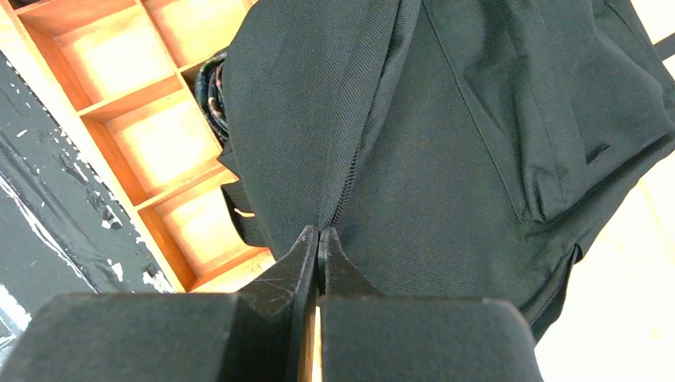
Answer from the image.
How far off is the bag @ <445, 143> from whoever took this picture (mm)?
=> About 262 mm
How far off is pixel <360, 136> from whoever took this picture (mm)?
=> About 156 mm
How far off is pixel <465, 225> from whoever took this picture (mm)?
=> About 255 mm
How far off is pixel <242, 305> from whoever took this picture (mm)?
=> About 38 mm
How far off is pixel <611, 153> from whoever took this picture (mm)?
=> About 290 mm
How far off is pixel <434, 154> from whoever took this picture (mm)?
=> About 256 mm
